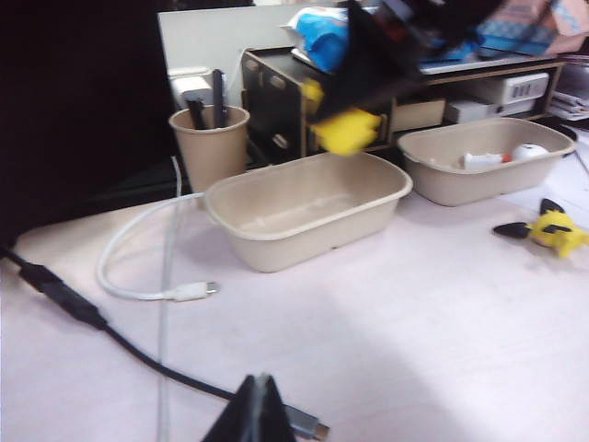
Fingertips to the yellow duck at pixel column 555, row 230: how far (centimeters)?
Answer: 34.1 centimeters
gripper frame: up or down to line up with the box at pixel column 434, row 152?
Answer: down
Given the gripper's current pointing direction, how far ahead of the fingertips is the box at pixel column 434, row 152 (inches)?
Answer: 16.0 inches
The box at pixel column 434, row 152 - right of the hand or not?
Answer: yes
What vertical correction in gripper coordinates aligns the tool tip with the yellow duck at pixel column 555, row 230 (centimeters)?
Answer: down 9.8 centimeters
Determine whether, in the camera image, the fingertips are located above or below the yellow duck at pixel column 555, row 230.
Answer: below
